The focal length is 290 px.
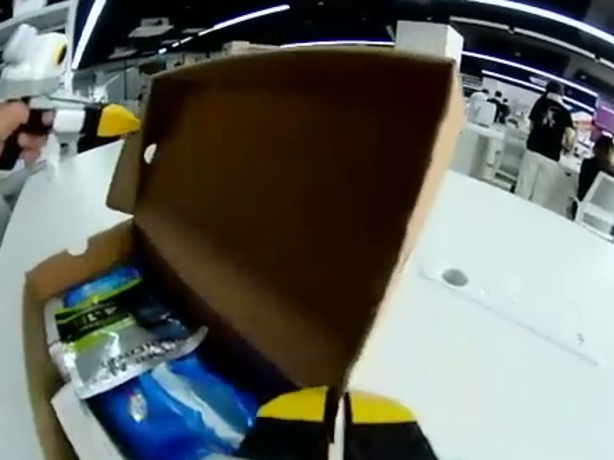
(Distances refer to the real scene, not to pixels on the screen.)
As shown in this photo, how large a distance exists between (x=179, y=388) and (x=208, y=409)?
0.025 metres

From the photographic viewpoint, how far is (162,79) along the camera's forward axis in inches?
9.59

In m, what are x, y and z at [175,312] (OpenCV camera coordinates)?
(-0.119, 0.071, 0.236)

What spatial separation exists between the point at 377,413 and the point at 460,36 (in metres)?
6.644

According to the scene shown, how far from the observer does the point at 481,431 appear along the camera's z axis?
169mm

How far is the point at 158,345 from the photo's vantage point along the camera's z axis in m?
0.185

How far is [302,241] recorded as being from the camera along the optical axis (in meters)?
0.150

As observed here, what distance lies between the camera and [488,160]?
8.974ft

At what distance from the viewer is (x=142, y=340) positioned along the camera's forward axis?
18.8 centimetres

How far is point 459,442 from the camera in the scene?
0.165 meters

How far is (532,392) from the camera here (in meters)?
0.191

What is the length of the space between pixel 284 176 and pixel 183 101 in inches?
6.69

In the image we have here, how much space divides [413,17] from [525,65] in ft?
8.685

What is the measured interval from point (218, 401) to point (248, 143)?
0.156m

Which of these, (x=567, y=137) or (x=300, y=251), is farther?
(x=567, y=137)

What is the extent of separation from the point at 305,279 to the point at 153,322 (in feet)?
0.517

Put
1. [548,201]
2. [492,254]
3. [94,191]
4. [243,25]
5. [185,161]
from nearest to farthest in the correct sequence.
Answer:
1. [185,161]
2. [492,254]
3. [94,191]
4. [548,201]
5. [243,25]

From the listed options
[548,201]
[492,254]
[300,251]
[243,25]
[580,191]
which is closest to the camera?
[300,251]

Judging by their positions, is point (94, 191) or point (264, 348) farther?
point (94, 191)

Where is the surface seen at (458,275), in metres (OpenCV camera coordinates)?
(0.211, 0.061, 0.366)

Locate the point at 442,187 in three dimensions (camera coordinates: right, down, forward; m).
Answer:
(0.345, -0.114, 0.688)

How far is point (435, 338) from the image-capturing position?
0.269 metres

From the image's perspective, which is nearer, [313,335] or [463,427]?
[313,335]
